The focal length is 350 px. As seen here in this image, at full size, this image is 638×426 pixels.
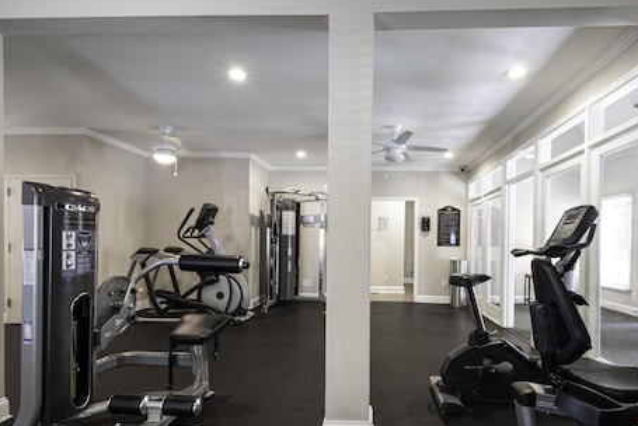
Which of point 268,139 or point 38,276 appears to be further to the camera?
point 268,139

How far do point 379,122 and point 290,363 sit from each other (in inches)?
120

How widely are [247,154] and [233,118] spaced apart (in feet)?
5.15

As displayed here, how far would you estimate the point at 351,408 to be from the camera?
1898 millimetres

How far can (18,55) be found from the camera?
3360mm

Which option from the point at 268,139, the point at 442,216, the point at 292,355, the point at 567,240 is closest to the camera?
the point at 567,240

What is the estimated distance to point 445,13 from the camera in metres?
2.05

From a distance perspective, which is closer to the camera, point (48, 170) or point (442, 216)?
point (48, 170)

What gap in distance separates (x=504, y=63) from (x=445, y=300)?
15.4 feet

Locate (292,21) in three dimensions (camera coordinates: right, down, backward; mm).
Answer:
(-134, -1119, -2239)

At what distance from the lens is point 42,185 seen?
6.87 feet

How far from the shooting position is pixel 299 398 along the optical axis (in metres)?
2.55

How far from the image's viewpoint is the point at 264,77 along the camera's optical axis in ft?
11.5

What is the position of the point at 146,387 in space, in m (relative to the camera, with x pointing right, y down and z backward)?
(-1.33, 1.39, -2.83)

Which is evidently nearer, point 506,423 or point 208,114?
point 506,423

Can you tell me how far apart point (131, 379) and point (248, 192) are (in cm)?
356

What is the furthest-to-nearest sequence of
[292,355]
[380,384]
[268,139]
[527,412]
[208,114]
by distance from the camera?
[268,139]
[208,114]
[292,355]
[380,384]
[527,412]

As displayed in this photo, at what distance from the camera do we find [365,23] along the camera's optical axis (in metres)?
2.09

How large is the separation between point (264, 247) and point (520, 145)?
4.59 m

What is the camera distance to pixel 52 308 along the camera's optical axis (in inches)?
81.1

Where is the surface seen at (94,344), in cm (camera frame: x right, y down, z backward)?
(-132, 80, -222)

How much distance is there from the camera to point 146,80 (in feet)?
12.2

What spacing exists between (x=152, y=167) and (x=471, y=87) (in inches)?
204
